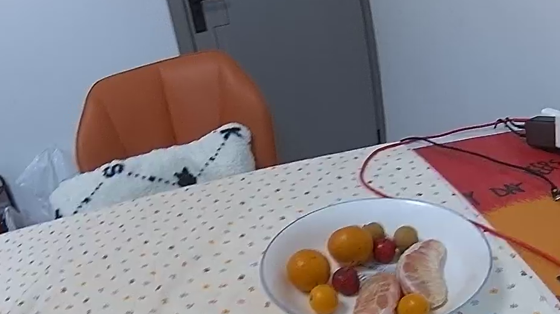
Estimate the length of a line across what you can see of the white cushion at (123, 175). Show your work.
Real size ~ 47.1 cm
Edge pixels: (51, 194), (250, 144)
Size in pixels = sqrt((250 - 51)**2 + (194 - 144)**2) = 205 px
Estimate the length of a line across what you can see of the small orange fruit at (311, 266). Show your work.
Real size ~ 3.7 cm
Edge pixels: (289, 279), (326, 258)
Size in pixels = sqrt((326 - 289)**2 + (279 - 258)**2) = 43 px
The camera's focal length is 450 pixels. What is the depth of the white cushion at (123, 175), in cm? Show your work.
Depth = focal length * real size / size in pixels = 450 * 47.1 / 205 = 103.4 cm
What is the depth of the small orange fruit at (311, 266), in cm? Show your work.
Depth = focal length * real size / size in pixels = 450 * 3.7 / 43 = 38.7 cm
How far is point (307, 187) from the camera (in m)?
0.617
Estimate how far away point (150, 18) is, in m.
1.804
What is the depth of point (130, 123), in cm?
107.2
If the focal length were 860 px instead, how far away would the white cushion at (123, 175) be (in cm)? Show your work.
Depth = focal length * real size / size in pixels = 860 * 47.1 / 205 = 197.6 cm
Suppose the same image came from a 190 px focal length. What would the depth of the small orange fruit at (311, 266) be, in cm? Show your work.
Depth = focal length * real size / size in pixels = 190 * 3.7 / 43 = 16.3 cm
